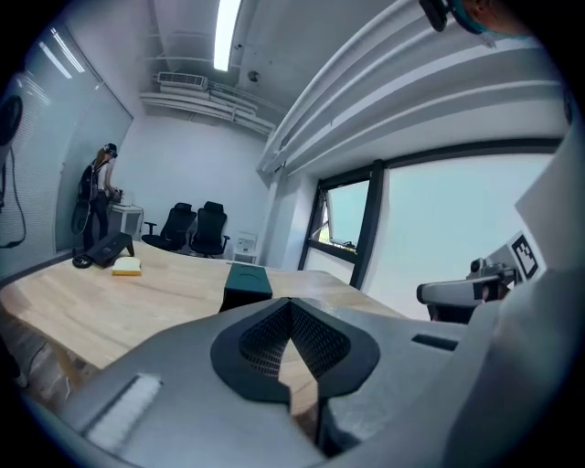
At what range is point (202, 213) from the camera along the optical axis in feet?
6.99

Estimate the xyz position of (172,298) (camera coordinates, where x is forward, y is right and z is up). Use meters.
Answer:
(0.314, -0.360, -0.200)

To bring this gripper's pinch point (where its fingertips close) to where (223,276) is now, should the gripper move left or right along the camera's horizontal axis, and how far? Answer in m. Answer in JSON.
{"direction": "left", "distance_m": 0.320}

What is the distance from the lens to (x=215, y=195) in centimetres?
230.9

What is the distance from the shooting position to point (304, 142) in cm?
140.6

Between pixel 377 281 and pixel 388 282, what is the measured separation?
9.5cm

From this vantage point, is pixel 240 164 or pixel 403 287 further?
pixel 240 164

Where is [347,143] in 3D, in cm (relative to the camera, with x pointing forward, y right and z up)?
(109.6, 51.5, 81.5)

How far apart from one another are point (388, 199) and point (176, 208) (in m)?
2.94

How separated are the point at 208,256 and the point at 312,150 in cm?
226.9

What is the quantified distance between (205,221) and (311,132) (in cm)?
210.5

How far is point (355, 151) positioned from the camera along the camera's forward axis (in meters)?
1.05

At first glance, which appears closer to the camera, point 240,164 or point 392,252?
point 392,252

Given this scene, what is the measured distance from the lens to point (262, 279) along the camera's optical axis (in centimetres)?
50.5

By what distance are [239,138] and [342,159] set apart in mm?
2246

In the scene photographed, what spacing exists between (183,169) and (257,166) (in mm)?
1390

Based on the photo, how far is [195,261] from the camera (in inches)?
24.74

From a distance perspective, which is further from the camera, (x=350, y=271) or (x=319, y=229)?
(x=319, y=229)

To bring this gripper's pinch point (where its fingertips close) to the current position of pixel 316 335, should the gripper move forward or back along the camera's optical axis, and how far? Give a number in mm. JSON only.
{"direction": "back", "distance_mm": 39}

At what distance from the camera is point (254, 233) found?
269.5cm

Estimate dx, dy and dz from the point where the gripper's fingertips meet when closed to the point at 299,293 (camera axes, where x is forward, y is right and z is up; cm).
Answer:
(48.1, 2.6, -22.6)

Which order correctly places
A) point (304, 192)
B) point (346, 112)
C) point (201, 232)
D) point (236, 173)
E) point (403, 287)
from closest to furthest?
point (403, 287) → point (346, 112) → point (304, 192) → point (201, 232) → point (236, 173)

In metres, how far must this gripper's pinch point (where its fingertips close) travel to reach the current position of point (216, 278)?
0.56

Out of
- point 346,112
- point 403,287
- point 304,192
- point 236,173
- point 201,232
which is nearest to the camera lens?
point 403,287

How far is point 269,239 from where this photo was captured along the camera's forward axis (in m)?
2.50

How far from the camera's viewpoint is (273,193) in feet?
7.55

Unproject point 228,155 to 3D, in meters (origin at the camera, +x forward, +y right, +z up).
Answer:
(2.331, -1.213, 1.475)
